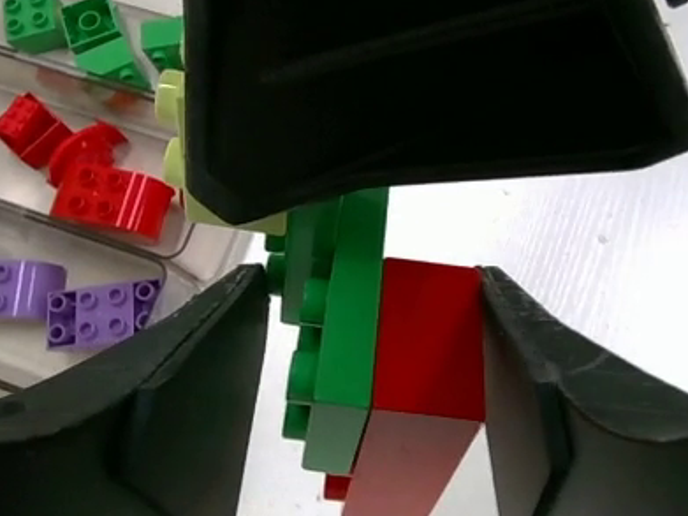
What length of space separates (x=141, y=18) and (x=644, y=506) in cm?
46.1

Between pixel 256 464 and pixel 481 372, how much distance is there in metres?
0.27

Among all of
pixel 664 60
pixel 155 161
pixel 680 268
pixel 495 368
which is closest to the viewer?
pixel 664 60

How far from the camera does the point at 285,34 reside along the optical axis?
0.09 m

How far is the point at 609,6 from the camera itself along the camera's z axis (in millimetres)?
64

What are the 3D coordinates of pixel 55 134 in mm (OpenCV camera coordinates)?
(-169, -73, 411)

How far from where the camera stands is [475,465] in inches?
14.19

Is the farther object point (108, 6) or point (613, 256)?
point (108, 6)

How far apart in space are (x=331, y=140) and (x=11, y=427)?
0.177 ft

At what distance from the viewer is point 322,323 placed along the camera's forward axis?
12.4cm

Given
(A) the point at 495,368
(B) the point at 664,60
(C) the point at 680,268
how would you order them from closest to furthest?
1. (B) the point at 664,60
2. (A) the point at 495,368
3. (C) the point at 680,268

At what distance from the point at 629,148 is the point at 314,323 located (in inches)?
2.63

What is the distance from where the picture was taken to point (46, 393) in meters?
0.09

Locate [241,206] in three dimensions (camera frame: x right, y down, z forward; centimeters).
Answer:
(-1.7, -0.9, 11.7)

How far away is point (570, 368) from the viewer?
0.09m

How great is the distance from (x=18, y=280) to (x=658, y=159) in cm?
37.9

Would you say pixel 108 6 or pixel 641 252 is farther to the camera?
pixel 108 6

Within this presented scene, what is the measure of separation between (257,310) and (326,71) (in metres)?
0.07

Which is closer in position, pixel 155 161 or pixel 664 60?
pixel 664 60

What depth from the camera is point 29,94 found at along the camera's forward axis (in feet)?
1.36

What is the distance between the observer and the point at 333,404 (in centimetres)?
11.6

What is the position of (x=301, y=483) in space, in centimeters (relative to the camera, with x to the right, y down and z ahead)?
(-2.1, 11.6, 36.9)

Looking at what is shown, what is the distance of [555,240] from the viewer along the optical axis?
1.257ft
